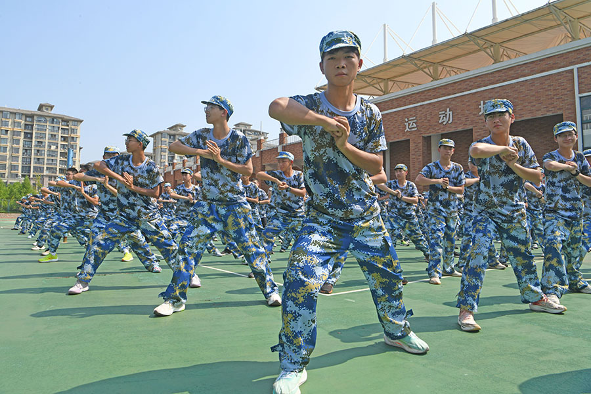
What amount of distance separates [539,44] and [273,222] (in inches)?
910

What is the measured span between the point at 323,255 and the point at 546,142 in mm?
18819

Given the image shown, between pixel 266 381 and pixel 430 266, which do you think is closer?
pixel 266 381

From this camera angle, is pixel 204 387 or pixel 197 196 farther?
pixel 197 196

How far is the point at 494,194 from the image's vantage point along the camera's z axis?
409 centimetres

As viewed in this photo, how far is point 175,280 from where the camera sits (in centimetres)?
438

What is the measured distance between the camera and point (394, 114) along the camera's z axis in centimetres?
2273

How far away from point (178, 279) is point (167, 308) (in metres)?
0.31

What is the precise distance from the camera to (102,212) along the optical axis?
6453 mm

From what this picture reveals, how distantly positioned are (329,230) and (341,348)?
1114 millimetres

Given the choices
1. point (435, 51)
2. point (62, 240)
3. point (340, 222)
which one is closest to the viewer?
point (340, 222)

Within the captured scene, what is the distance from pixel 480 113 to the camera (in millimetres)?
18562

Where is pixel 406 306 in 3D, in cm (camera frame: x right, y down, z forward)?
(130, 129, 479)

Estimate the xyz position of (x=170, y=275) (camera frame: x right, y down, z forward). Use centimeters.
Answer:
(-223, 140, 724)

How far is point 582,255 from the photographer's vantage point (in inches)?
213

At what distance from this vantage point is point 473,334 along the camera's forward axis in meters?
3.66

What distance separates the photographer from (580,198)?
17.3ft

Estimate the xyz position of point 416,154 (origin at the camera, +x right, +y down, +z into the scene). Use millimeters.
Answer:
(6394, -2235, 21469)

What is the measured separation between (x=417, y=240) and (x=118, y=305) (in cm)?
589

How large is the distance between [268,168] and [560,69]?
2259cm

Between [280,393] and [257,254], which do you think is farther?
[257,254]

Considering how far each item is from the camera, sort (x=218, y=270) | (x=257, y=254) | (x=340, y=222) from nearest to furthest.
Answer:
1. (x=340, y=222)
2. (x=257, y=254)
3. (x=218, y=270)

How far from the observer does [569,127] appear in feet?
16.6
